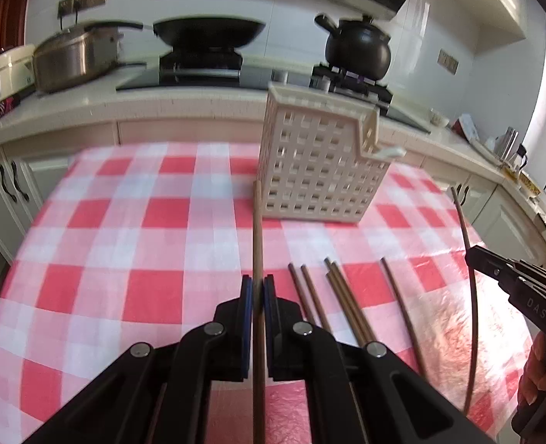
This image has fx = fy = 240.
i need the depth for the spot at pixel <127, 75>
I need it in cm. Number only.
48.6
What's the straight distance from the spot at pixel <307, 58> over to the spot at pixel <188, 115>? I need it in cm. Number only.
73.2
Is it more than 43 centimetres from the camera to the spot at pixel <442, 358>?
no
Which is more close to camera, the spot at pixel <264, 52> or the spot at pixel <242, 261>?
spot at pixel <242, 261>
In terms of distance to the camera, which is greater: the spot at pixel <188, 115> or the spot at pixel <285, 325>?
spot at pixel <188, 115>
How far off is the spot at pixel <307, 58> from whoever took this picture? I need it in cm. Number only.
81.1
